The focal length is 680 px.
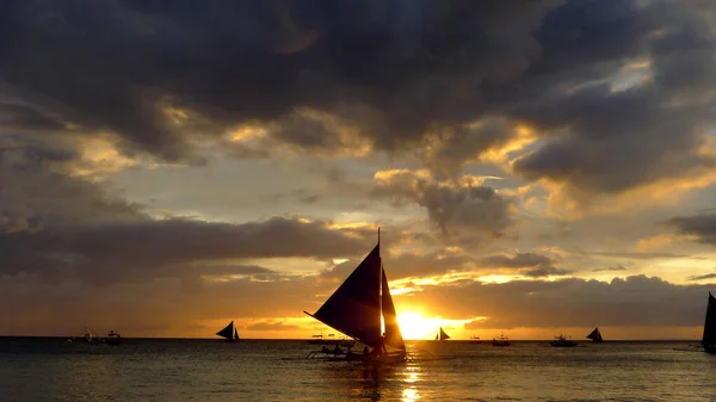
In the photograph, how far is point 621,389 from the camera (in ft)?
254

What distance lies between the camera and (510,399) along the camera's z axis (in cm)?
6556

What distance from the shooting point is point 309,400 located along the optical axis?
62.2 metres

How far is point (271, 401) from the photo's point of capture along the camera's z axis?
61656mm

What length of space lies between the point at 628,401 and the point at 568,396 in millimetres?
5980

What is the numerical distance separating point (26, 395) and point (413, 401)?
38.2 metres

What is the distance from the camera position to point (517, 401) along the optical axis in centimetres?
6378

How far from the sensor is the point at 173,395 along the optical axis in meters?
66.5

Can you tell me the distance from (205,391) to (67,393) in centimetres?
1392

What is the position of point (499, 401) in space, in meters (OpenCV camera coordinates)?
(13.21, 18.73, 63.47)

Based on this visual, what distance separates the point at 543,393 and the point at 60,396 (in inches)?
1938

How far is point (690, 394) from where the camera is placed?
73.0 metres

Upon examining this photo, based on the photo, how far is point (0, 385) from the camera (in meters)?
76.6

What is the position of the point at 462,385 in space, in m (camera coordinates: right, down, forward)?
(12.22, 21.64, 79.50)

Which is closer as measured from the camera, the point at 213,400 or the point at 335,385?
the point at 213,400

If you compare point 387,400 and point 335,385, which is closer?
point 387,400

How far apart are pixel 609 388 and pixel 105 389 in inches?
2239

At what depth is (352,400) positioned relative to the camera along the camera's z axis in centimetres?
6166

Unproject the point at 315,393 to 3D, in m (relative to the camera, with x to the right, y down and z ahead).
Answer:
(-4.24, 19.24, 68.06)

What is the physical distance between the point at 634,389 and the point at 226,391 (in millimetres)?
45786
